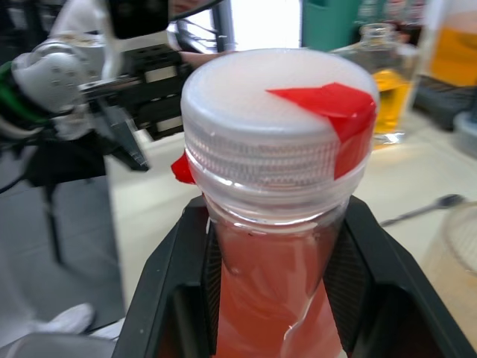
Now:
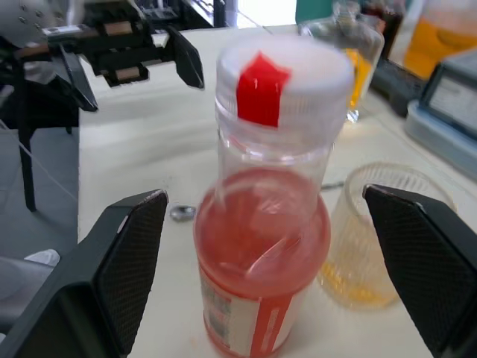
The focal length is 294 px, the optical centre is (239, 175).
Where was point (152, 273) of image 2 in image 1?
on the gripper
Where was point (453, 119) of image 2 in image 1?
out of view
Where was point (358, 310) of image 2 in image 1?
out of view
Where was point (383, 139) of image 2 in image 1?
[433, 157]
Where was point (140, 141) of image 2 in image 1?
[178, 194]
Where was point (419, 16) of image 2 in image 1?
[441, 24]
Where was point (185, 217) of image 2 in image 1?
hidden
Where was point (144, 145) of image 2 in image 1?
[183, 198]
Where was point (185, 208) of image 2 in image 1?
hidden
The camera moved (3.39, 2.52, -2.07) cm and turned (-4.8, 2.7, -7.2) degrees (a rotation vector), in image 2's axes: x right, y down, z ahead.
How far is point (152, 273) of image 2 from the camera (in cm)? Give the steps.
Same point in image 1: it moves with the camera, so can't triangulate
Depth ≈ 8.4 cm
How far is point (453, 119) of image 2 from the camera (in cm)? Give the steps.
Same point in image 1: out of view, so can't triangulate
Depth ≈ 34.3 cm
